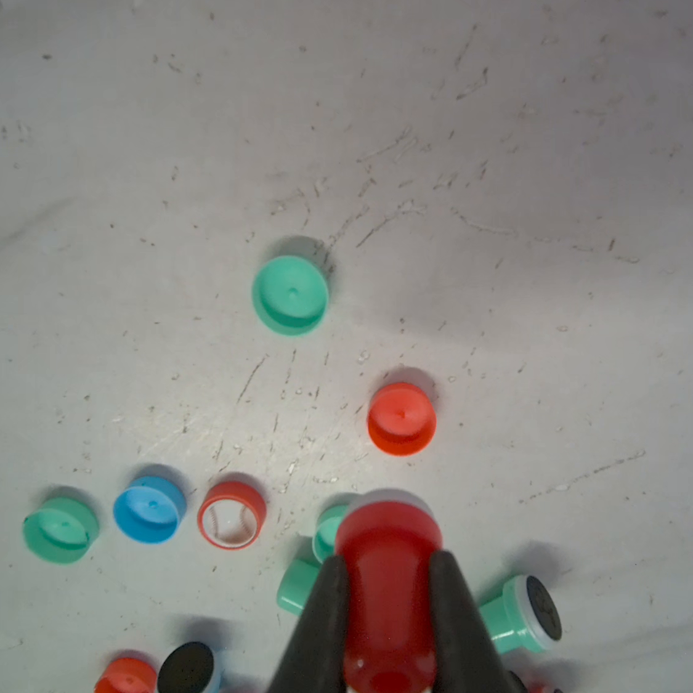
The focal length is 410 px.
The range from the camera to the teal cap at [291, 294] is 14.8 cm.
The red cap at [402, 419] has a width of 2.7 cm.
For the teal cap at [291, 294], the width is 2.8 cm.
